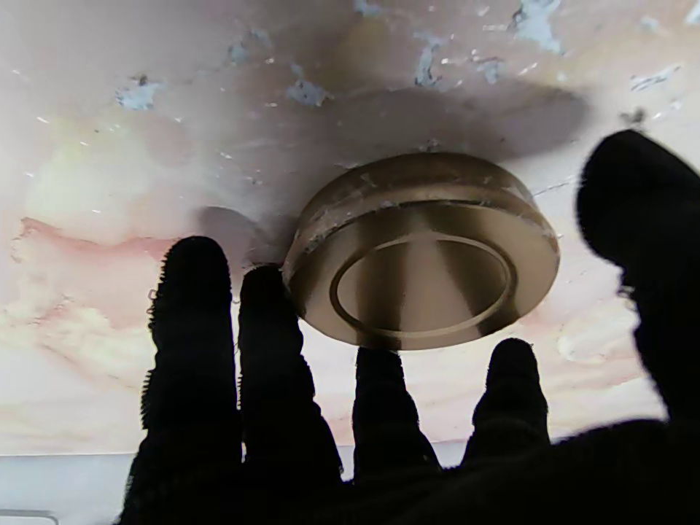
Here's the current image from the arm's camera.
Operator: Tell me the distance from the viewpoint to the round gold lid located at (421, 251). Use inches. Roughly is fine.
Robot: The depth is 4 inches.
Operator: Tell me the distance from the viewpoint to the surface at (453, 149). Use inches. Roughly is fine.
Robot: The depth is 4 inches.
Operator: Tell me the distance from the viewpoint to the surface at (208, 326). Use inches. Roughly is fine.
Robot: The depth is 4 inches.
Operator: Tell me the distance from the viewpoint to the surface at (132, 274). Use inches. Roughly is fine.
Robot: The depth is 6 inches.
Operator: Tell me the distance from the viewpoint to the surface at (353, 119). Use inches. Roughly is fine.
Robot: The depth is 4 inches.
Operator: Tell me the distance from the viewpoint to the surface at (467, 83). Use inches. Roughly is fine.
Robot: The depth is 4 inches.
